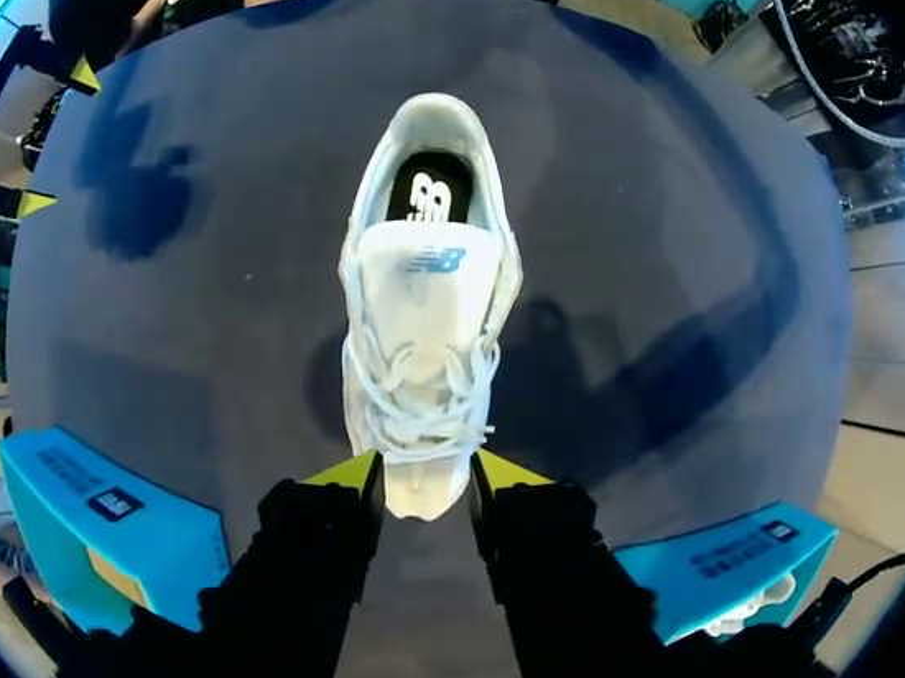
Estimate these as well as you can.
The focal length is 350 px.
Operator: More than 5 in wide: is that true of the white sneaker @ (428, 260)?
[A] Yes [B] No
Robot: B
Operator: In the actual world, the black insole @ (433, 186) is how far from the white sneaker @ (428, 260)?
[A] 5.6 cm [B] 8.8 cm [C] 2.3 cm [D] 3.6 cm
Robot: B
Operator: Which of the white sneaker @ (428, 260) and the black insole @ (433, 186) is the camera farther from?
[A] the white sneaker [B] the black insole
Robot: B
